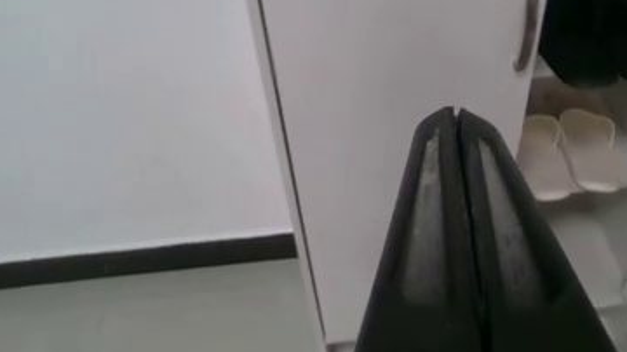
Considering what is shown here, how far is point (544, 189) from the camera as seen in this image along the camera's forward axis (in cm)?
71.5

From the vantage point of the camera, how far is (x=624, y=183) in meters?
0.720

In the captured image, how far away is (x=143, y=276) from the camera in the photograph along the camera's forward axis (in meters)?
1.144

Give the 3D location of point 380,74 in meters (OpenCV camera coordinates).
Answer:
(0.060, -0.090, 0.499)

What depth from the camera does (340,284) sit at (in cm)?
73.4

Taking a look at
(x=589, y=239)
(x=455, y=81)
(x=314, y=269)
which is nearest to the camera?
(x=455, y=81)

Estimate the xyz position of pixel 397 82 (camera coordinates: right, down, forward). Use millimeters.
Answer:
(77, -84, 506)

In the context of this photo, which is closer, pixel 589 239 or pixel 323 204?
pixel 323 204

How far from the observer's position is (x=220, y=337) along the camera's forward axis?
1.040 m

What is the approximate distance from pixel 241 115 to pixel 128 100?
158 mm

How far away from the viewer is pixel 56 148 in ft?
3.035

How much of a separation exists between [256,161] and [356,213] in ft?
1.166

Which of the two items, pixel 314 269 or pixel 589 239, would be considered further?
pixel 589 239

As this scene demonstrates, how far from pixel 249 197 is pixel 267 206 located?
37mm

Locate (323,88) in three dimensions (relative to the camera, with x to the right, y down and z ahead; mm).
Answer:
(10, -78, 507)

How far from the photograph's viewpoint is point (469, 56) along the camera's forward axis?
1.605ft

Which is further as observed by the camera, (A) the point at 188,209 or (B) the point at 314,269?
(A) the point at 188,209

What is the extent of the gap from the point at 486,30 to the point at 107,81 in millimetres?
565

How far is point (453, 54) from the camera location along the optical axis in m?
0.487

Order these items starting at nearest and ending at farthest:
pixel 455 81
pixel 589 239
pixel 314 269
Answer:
1. pixel 455 81
2. pixel 314 269
3. pixel 589 239

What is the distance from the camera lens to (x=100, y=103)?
86.6 centimetres

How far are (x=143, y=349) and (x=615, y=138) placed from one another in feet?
2.796

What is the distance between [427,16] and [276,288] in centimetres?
73.5
